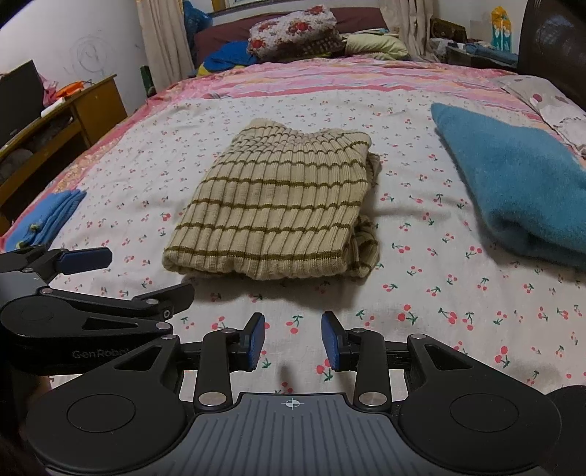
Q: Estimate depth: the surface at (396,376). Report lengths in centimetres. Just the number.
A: 16.1
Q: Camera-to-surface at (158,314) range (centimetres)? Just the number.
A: 14.2
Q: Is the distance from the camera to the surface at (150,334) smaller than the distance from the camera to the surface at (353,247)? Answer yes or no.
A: yes
